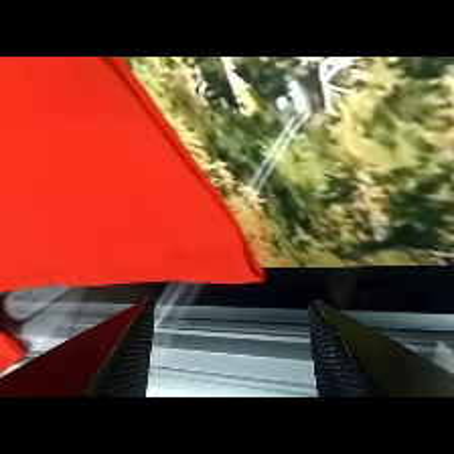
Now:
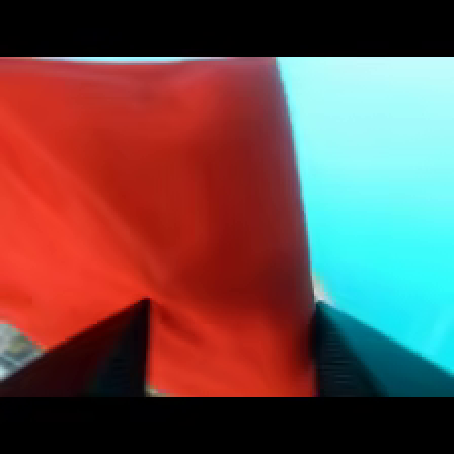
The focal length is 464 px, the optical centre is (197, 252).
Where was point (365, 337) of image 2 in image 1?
on the gripper
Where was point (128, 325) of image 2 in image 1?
on the gripper
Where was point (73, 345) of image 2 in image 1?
on the gripper
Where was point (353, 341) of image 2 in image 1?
on the gripper
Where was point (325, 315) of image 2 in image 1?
on the gripper
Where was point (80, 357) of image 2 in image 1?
on the gripper
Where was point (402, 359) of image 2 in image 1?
on the gripper
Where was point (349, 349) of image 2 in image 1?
on the gripper
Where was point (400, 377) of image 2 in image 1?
on the gripper
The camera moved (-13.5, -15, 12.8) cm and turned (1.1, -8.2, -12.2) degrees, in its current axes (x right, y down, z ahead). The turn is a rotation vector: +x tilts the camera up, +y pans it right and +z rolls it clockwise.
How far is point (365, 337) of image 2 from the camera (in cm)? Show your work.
Match in image 1: it moves with the camera, so can't triangulate
Estimated depth ≈ 12.7 cm
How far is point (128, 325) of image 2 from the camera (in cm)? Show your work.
Match in image 1: it moves with the camera, so can't triangulate
Estimated depth ≈ 13.7 cm
